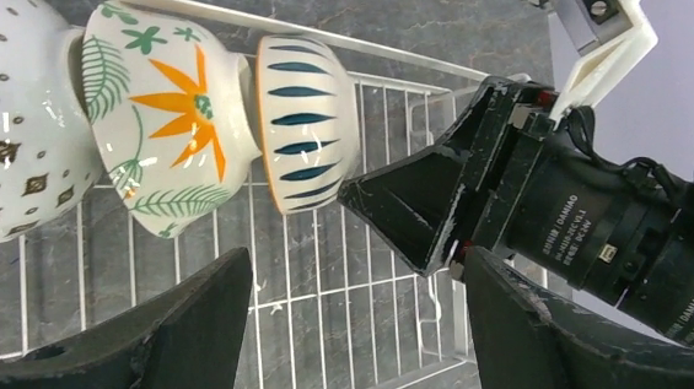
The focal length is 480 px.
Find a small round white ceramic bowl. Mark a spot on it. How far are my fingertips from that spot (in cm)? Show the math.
Where the fingertips would meet: pixel (356, 257), depth ≈ 14.9 cm
Small round white ceramic bowl: pixel (305, 92), depth ≈ 25.3 cm
Forward = object depth - fingertip depth = 25.3 - 14.9 = 10.4 cm
Right of the fingertips ≈ -2.8 cm
Down from the fingertips ≈ -7.3 cm
Total distance = √(forward² + right² + down²) = √(10.4² + (-2.8)² + (-7.3)²) = 13.0 cm
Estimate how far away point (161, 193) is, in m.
0.211
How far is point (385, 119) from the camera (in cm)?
47.9
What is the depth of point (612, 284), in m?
0.196
